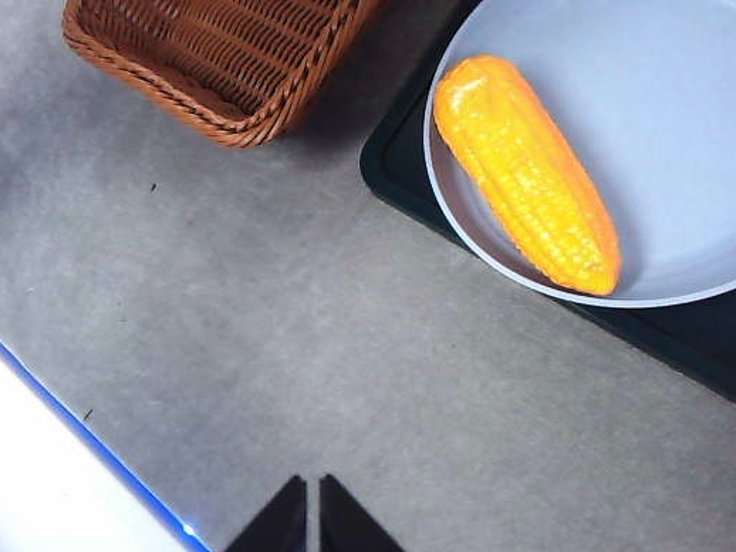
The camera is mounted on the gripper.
> What's the real length of the orange-yellow corn, longest dimension? In centimeters, please. A rough figure will do.
13 centimetres
> The brown wicker basket seen at column 213, row 56 to the light-blue plate seen at column 681, row 144, how far? In centimeters, please. A rough figure will do.
29 centimetres
> Do you think the light-blue plate or the brown wicker basket is closer to the camera?
the light-blue plate
